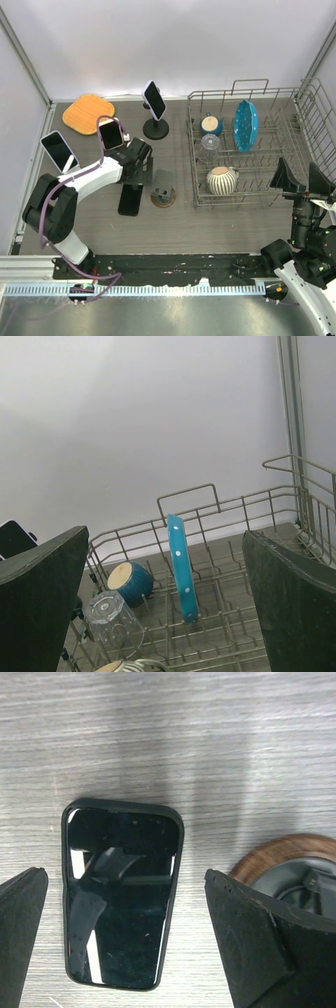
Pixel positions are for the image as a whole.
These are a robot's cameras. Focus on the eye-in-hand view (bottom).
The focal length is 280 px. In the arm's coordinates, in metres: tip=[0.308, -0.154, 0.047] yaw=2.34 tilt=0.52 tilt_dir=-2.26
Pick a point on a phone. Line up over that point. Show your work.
Phone: pixel (120, 903)
Going straight down, the gripper lands at: (128, 856)
Gap right in the picture ≈ -0.005 m
Gap up in the picture ≈ -0.035 m
Picture right, in the arm's axes = (cos(yaw), sin(yaw)) = (cos(2.34), sin(2.34)) = (-0.696, 0.718)
Picture up, in the arm's axes = (-sin(yaw), cos(yaw)) = (-0.718, -0.696)
Move = gap right × picture right + gap up × picture up = -0.005 × (-0.696, 0.718) + (-0.035) × (-0.718, -0.696) = (0.029, 0.021) m
New position = tip + move = (0.308, -0.154) + (0.029, 0.021) = (0.337, -0.133) m
Distance to move = √(0.029² + 0.021²) = 0.036 m
Lined up already (within 0.02 m)? 0.036 ≥ 0.02, so no
